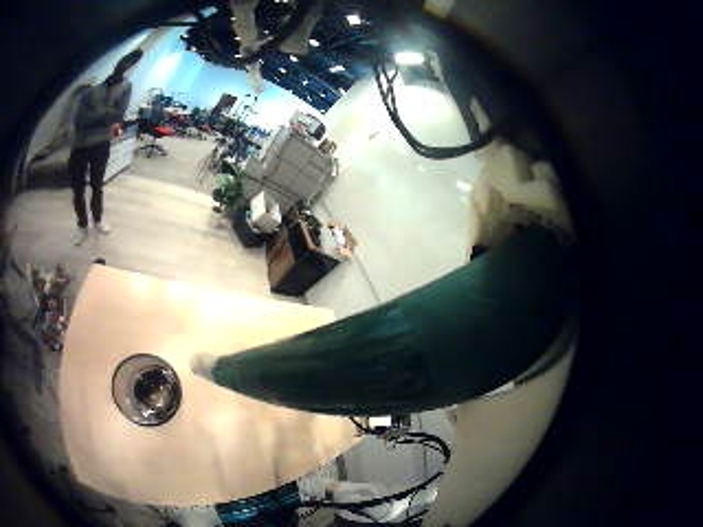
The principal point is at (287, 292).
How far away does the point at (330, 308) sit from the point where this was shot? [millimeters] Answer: 1615
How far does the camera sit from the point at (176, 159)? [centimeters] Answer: 220.6
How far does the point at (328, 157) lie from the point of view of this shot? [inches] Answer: 61.4
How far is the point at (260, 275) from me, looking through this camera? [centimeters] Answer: 188.7
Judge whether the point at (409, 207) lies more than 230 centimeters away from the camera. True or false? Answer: false
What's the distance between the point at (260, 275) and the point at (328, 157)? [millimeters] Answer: 1654
